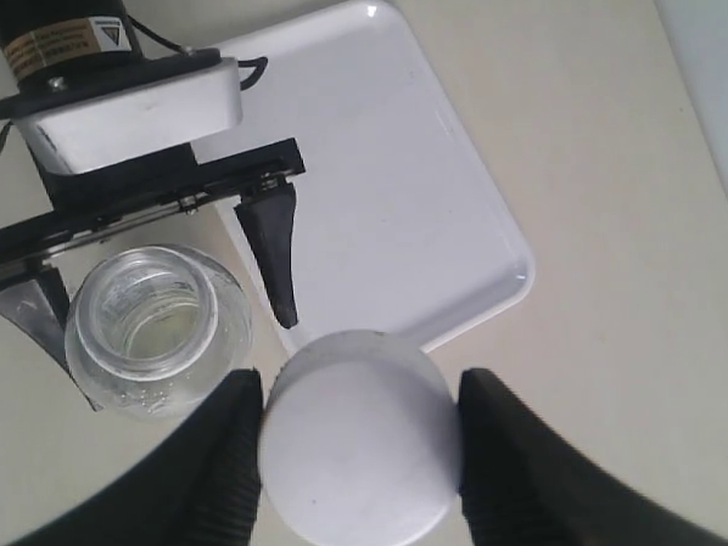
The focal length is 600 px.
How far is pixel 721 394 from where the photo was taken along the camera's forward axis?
1.621 ft

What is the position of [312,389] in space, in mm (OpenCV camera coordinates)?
(-9, 20, 102)

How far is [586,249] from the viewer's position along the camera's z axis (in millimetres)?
485

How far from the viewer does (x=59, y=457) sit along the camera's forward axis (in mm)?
361

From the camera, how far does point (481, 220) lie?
45.4 centimetres

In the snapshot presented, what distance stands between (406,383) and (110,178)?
18.4cm

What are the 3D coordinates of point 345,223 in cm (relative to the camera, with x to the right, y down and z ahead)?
(-1.4, -3.6, 42.8)

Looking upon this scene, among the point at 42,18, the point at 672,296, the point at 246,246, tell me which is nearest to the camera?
the point at 42,18

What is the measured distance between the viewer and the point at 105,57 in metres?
0.216

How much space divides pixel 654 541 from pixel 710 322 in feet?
1.667

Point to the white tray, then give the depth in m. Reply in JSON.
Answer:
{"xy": [382, 186], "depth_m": 0.440}

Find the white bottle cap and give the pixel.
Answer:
[357,454]

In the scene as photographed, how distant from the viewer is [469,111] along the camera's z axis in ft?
1.563

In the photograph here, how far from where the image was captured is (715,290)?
1.686ft

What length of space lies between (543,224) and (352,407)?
40.7 cm

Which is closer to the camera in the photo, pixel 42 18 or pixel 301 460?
pixel 301 460

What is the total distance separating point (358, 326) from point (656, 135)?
1.070 feet

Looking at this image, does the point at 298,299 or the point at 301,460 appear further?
the point at 298,299

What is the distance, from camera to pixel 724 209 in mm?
535
